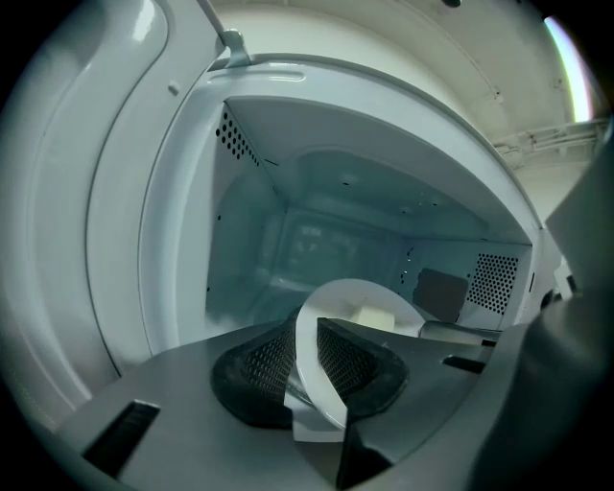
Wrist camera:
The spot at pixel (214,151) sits 5 centimeters from the camera.
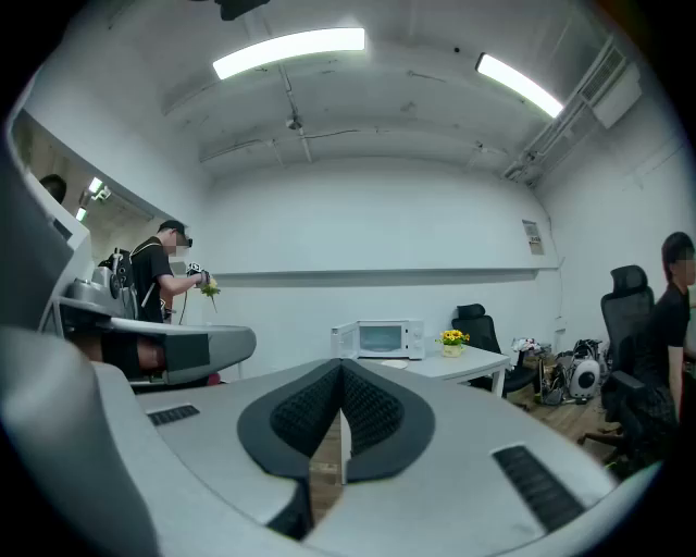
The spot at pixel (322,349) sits 168 centimeters from the camera.
